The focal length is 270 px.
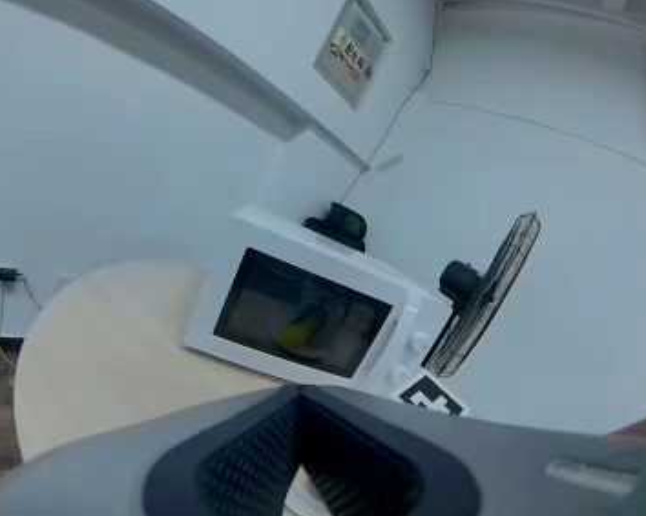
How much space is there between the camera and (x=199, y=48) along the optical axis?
0.86 meters

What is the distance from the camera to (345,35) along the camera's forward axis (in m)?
1.24

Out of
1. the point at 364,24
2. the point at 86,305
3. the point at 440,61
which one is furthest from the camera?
the point at 440,61

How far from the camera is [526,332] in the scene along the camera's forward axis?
122.5 centimetres

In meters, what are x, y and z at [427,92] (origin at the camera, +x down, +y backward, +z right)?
(-1.195, -1.776, 0.782)

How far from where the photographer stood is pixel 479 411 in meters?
1.27

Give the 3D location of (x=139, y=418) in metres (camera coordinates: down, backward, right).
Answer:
(0.201, -0.266, -0.220)

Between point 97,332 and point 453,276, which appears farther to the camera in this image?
point 453,276

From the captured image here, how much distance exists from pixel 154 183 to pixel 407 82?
181.2cm

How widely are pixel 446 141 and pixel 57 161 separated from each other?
6.710ft

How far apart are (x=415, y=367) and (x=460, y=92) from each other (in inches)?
75.98

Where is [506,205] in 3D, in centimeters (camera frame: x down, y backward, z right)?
(-29.6, -142.6, 104.9)

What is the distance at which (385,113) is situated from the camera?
175.5 cm

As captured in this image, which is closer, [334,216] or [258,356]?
[258,356]

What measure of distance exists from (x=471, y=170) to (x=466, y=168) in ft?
0.12

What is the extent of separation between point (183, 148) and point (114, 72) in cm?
41.5

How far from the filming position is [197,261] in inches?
52.92

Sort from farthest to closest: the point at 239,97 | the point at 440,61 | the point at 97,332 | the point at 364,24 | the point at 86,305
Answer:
1. the point at 440,61
2. the point at 364,24
3. the point at 239,97
4. the point at 86,305
5. the point at 97,332

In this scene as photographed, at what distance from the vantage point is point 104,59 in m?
0.65

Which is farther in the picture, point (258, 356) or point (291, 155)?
point (291, 155)

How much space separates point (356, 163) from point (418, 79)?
874mm

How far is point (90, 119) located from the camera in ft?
2.33

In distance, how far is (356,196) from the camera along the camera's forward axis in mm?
1927
